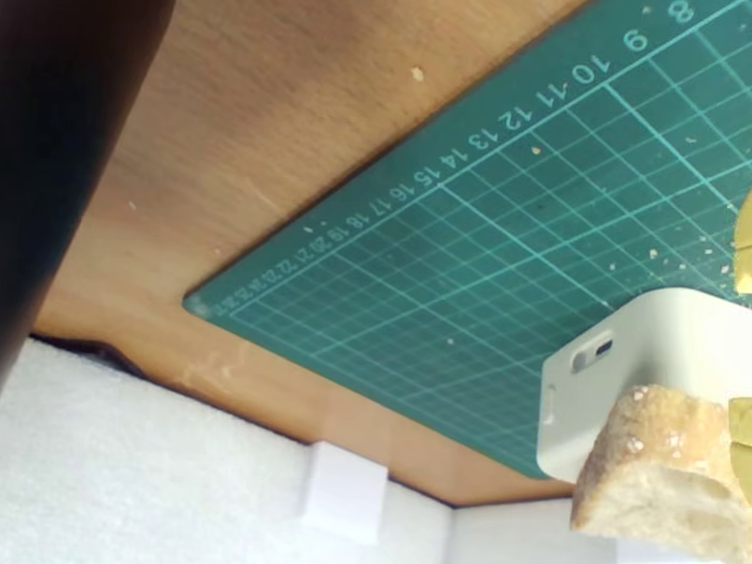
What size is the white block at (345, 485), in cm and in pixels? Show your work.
Physical size ≈ 6.9 cm
Endpoints: (337, 534), (351, 453)
Size in the image = √((351 - 337)² + (534 - 453)²) = 82 px
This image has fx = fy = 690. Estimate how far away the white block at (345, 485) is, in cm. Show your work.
Distance = focal length · physical size / size in the image = 690 · 6.9 / 82 = 58.1 cm
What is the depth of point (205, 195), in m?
0.324
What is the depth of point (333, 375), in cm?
46.8
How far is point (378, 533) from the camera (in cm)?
62.7
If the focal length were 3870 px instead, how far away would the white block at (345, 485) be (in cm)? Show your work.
Distance = focal length · physical size / size in the image = 3870 · 6.9 / 82 = 325.6 cm
